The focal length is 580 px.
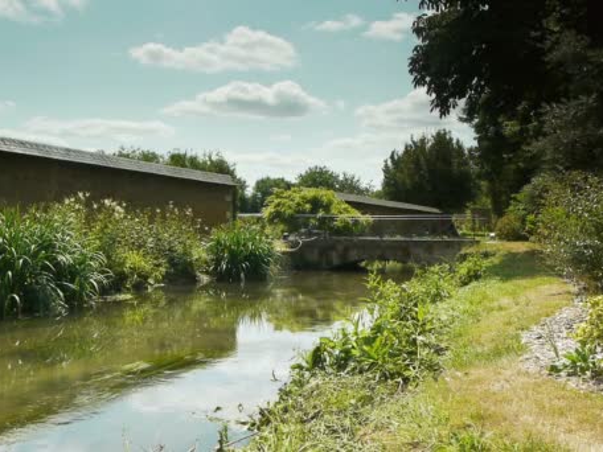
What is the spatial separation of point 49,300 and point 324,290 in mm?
7525

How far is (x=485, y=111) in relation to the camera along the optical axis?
20.3m

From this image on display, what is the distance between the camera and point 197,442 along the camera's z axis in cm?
440

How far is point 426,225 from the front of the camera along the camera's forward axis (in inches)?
901

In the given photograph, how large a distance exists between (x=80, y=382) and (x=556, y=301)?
19.2ft

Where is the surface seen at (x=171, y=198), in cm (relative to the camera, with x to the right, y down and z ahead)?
(-461, -96, 2025)

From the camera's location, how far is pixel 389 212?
40.6 meters

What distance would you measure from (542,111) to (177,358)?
1246 centimetres

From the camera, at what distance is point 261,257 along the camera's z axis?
1716 cm

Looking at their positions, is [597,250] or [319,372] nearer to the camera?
[319,372]

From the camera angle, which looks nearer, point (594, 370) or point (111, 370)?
point (594, 370)

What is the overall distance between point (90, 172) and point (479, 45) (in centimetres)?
1213

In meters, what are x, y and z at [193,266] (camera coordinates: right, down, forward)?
(-2.99, 1.12, 15.89)

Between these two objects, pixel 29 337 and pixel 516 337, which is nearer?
pixel 516 337

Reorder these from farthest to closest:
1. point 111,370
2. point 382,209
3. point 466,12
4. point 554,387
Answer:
point 382,209
point 466,12
point 111,370
point 554,387

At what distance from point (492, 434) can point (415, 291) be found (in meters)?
5.23

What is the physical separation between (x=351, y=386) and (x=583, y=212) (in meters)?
4.38

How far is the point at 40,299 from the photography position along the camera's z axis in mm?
10025

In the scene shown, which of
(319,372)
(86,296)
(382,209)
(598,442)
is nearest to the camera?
(598,442)

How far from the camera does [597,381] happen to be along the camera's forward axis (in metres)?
4.22

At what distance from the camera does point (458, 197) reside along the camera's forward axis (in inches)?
1806

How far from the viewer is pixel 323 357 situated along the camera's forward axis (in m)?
5.58

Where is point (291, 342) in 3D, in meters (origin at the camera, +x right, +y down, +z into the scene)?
(-0.15, 1.67, 8.24)
